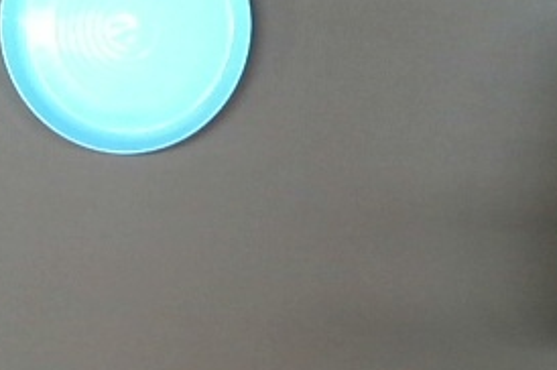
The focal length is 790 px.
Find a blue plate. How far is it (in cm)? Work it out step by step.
Pixel: (127, 7)
Edge pixels: (1, 24), (251, 24)
Apparent size = 251 - 1 = 250 px
Real size: about 18.4 cm
Depth = focal length * real size / apparent size = 790 * 18.4 / 250 = 58.1 cm
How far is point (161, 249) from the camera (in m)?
0.617
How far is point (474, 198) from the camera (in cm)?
59.8
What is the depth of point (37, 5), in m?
0.582
